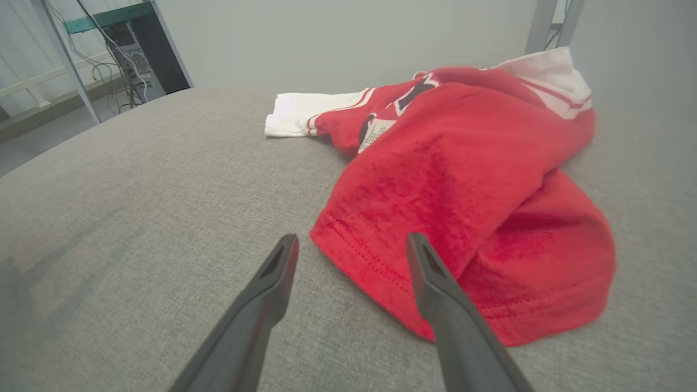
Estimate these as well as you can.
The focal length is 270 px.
**Calculate the distance from point <329, 40> to point <405, 126>. Report lengths in inches.**
Approx. 23.8 in.

**Point <208, 60> — depth, in inches?**
Approx. 31.5 in.

**How far is point <208, 60> to point <377, 325>, in inches?**
Approx. 37.7 in.

**Point <433, 375> closer than point <405, 126>?**
Yep.

**Which sits closer to the camera, point <78, 115> or point <377, 325>, in this frame?**
Point <377, 325>.

**Distance from camera: which is greater, point <329, 40> or point <459, 16>?**
Point <329, 40>.

